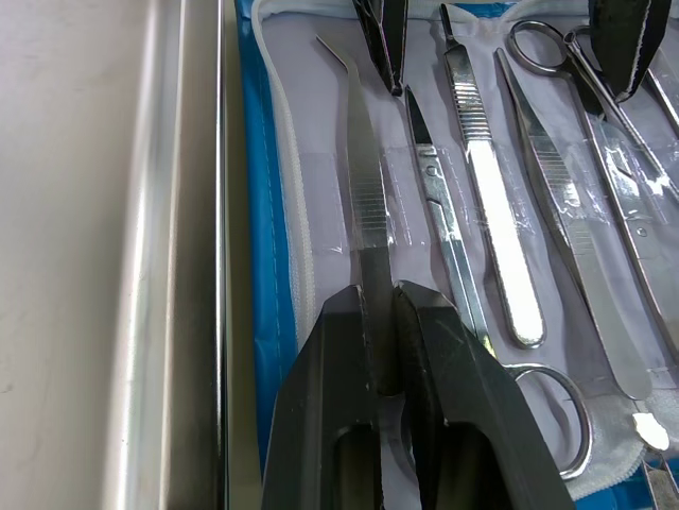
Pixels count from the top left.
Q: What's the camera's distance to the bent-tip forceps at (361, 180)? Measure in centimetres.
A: 11.8
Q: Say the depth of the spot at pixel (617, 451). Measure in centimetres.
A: 9.4
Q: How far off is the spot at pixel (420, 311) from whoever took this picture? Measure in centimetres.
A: 7.8
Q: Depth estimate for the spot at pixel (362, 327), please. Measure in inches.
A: 3.0
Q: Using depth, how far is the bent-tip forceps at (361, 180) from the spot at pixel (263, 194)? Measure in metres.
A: 0.028
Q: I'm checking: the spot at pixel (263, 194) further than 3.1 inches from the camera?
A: Yes.
